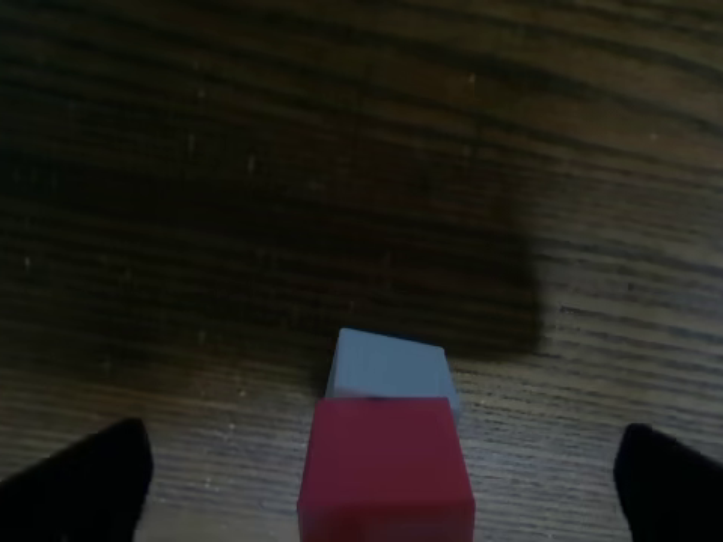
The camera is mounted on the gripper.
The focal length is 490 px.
**What's the depth of the spot at 553,166 in this frame? Give it in cm. A rough figure will do. Number only.**
11

**What distance is the red cube located at 387,470 from the camera at? Give it in cm. A rough figure will do. Number only.**
8

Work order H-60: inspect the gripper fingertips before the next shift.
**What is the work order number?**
The work order number is H-60.

**How far is the white cube located at 387,366 from me, looking through this camera? Give it in cm. A rough figure will do. Number only.**
11

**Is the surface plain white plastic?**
No, it's dark, grained wood.

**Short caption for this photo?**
Two blocks on a dark wooden surface

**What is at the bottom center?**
A red block

